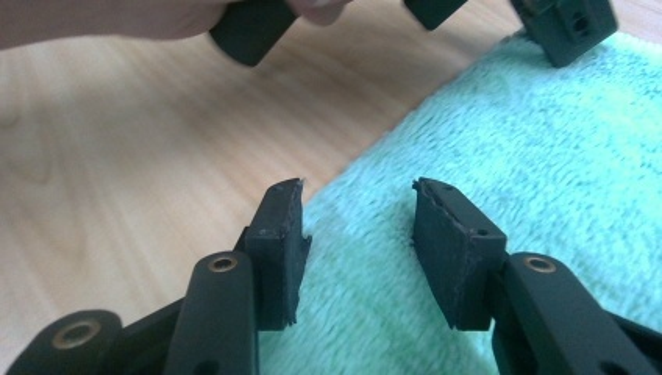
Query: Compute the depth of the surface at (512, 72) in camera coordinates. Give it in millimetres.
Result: 137mm.
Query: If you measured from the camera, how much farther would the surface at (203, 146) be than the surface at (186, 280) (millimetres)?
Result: 28mm.
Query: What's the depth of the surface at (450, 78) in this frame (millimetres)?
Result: 153mm.
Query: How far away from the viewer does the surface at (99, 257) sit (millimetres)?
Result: 114mm.
